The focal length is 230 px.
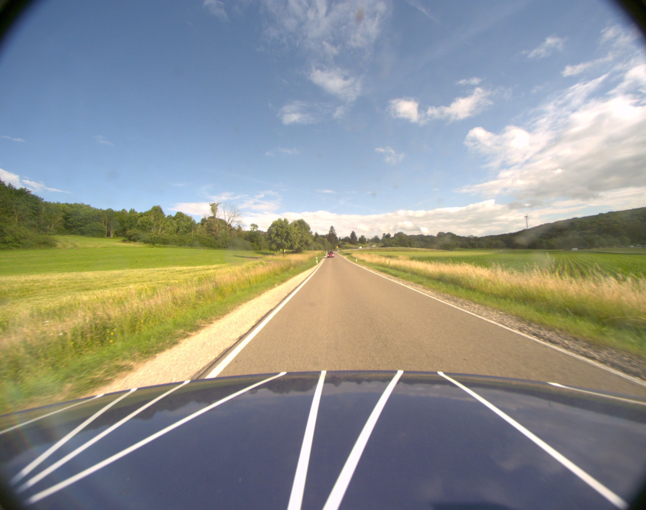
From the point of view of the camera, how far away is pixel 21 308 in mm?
9158

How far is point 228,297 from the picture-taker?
1046 centimetres

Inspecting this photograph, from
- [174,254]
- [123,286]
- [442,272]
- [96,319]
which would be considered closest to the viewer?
[96,319]

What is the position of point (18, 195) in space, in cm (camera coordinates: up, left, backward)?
(1558, 7657, -5687)

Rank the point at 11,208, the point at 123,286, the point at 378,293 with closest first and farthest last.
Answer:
the point at 378,293 < the point at 123,286 < the point at 11,208

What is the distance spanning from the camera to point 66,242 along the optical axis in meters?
60.6

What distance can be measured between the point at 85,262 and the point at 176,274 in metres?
28.0

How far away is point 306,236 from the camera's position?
77.2 m

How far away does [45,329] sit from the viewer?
5.02 metres

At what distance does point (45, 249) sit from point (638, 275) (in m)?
96.8

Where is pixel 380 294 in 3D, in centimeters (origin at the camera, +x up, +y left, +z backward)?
(-151, -227, -913)

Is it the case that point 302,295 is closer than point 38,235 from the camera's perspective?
Yes

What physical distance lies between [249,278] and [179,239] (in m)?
76.7

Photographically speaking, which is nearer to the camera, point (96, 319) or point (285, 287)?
point (96, 319)

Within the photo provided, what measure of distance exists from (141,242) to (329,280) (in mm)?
80818

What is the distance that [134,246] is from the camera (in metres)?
66.3

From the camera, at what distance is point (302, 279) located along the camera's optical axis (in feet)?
55.0

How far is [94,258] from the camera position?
40.0 metres

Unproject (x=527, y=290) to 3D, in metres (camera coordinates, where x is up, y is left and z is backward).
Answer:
(-1.05, -6.53, -7.29)

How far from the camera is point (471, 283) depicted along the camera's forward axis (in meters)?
9.38

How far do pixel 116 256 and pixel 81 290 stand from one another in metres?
38.3

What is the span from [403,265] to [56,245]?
3094 inches

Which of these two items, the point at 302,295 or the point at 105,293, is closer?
the point at 302,295
